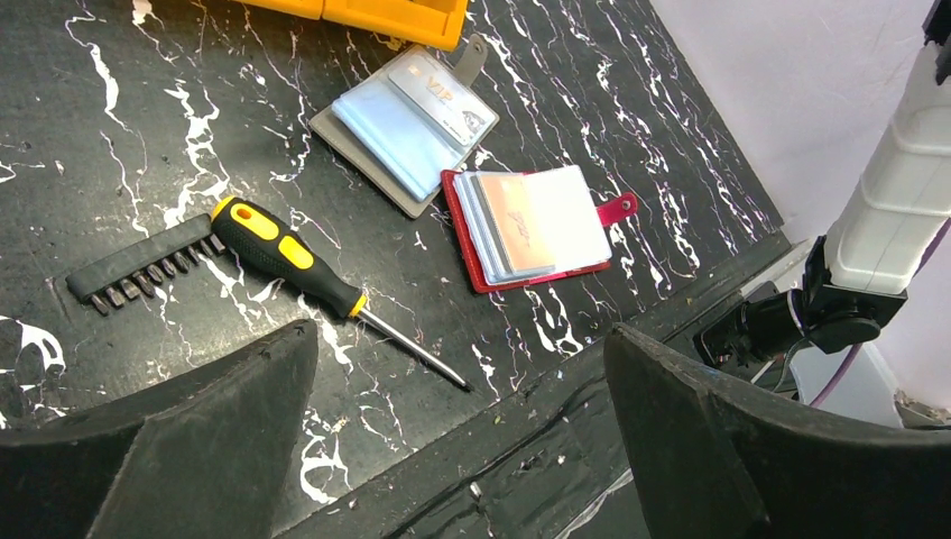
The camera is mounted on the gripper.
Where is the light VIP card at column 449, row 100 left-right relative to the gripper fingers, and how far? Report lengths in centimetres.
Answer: Left by 1.3 centimetres
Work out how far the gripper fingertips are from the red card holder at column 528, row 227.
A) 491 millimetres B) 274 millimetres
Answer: B)
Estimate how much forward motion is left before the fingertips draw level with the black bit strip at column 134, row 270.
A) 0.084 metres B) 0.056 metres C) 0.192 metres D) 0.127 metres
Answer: A)
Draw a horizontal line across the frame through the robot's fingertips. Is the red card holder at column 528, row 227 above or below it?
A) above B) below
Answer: A)
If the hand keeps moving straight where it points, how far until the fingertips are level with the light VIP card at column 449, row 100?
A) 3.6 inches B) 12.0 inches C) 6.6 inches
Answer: B)
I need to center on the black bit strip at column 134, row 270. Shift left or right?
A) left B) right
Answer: A)
